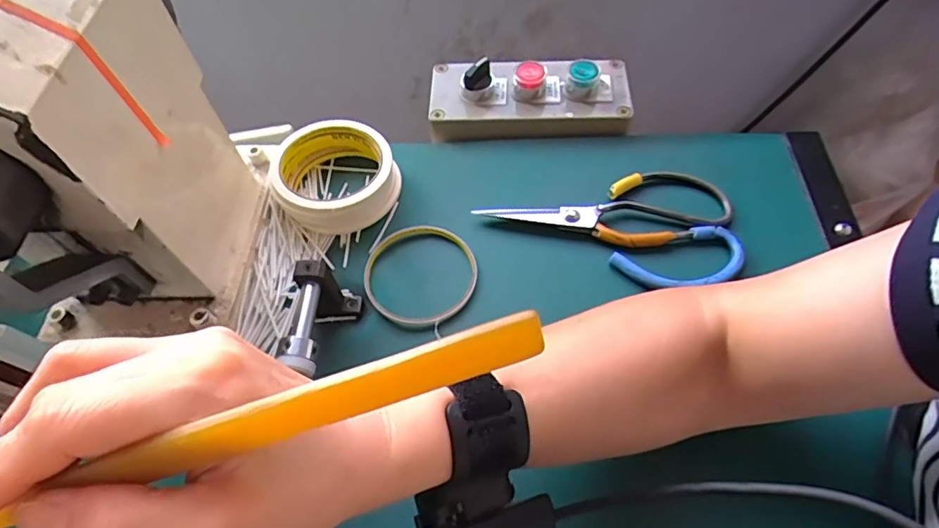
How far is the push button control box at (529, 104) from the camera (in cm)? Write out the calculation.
Edge pixels: (428, 101), (630, 93)
Real size ~ 17.7 cm
Apparent size = sqrt((630 - 428)**2 + (101 - 93)**2) = 202 px
Focal length ~ 530 px
Depth = focal length * real size / apparent size = 530 * 17.7 / 202 = 46.4 cm
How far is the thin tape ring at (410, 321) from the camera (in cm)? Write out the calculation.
Edge pixels: (363, 277), (478, 277)
Real size ~ 8.5 cm
Apparent size = 478 - 363 = 115 px
Depth = focal length * real size / apparent size = 530 * 8.5 / 115 = 39.2 cm
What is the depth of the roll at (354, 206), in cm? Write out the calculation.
Edge pixels: (268, 177), (401, 177)
Real size ~ 10.6 cm
Apparent size = 401 - 268 = 133 px
Depth = focal length * real size / apparent size = 530 * 10.6 / 133 = 42.2 cm
